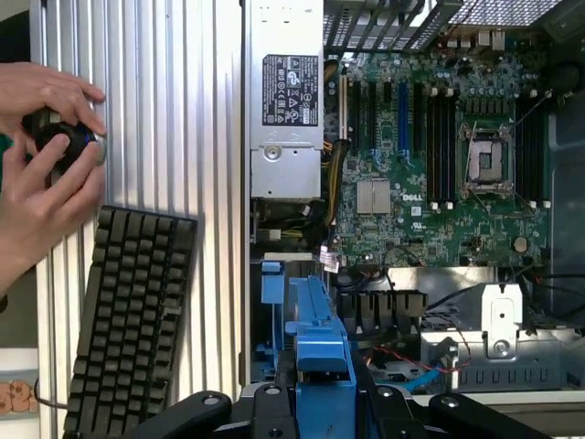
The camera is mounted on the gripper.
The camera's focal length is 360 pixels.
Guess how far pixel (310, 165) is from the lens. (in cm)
32.8 centimetres
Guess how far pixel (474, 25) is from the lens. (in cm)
44.1 centimetres
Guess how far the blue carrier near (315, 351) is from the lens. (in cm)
11.3 centimetres
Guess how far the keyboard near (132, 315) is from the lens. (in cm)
45.2 centimetres
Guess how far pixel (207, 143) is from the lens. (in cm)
48.6 centimetres
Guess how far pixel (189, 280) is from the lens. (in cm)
48.9 centimetres
